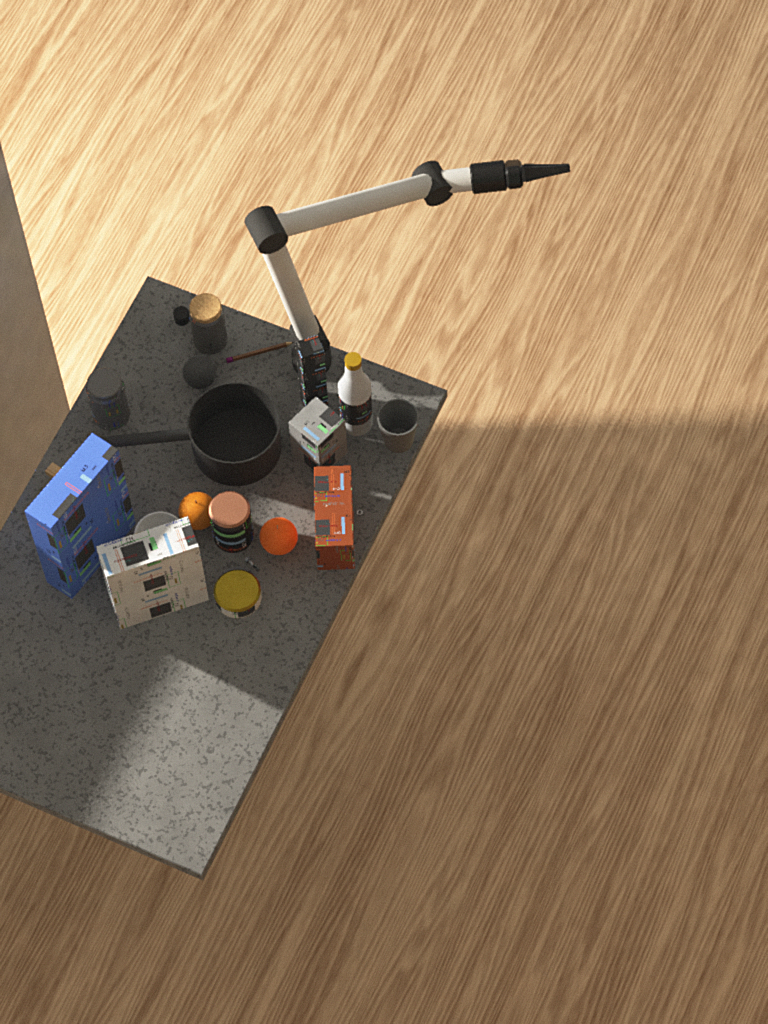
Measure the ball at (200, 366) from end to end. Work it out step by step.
Physical size ≈ 6.1 cm
Edges: (200, 355), (200, 388)
Size in the image = 388 − 355 = 33 px
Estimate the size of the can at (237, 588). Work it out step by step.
Physical size ≈ 8.9 cm
Edges: (237, 569), (237, 617)
Size in the image = 617 − 569 = 48 px
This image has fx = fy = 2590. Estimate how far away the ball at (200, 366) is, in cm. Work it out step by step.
Distance from the camera = focal length × physical size / size in the image = 2590 × 6.1 / 33 = 478.8 cm
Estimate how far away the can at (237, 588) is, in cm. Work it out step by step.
Distance from the camera = focal length × physical size / size in the image = 2590 × 8.9 / 48 = 480.2 cm
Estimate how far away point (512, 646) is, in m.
5.566
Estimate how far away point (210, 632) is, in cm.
463.6
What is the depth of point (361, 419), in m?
4.760
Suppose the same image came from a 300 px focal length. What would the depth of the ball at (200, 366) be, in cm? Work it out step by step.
Distance from the camera = focal length × physical size / size in the image = 300 × 6.1 / 33 = 55.5 cm
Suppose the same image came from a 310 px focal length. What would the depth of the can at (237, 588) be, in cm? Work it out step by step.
Distance from the camera = focal length × physical size / size in the image = 310 × 8.9 / 48 = 57.5 cm
